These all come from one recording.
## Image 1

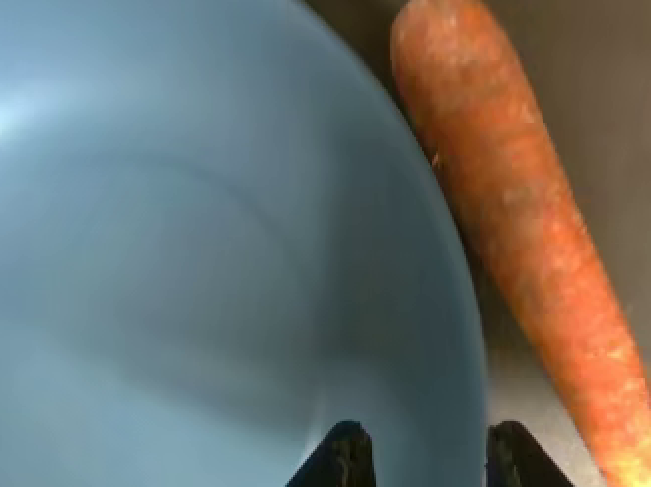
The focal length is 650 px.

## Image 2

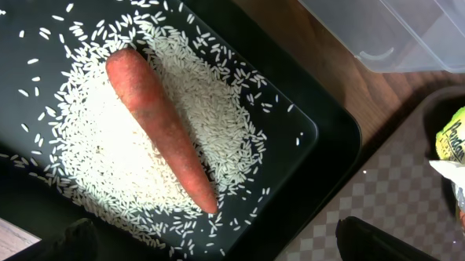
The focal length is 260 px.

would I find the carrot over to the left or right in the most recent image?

Left

